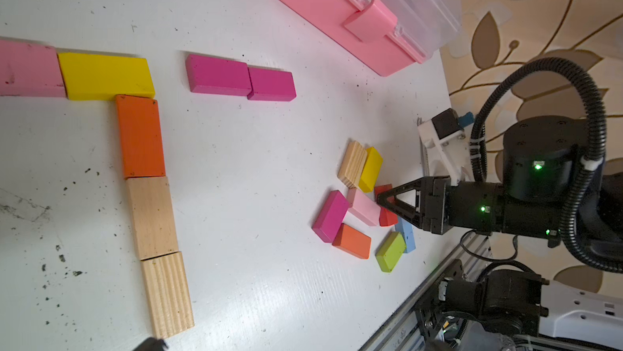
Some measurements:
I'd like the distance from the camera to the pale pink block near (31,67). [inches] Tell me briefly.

Looks like 6.9 inches.

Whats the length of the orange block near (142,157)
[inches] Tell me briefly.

2.4 inches, roughly.

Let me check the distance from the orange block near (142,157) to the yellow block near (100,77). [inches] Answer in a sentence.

I'd say 2.4 inches.

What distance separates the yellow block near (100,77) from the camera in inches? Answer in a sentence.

It's 7.8 inches away.

